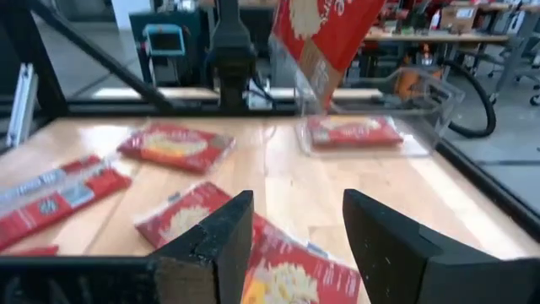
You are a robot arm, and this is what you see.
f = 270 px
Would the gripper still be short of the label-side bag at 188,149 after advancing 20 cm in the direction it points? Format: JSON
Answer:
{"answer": true}
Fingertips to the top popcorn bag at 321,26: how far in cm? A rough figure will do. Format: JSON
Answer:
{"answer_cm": 12}
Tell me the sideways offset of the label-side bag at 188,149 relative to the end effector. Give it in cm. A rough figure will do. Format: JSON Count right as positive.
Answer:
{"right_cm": -14}
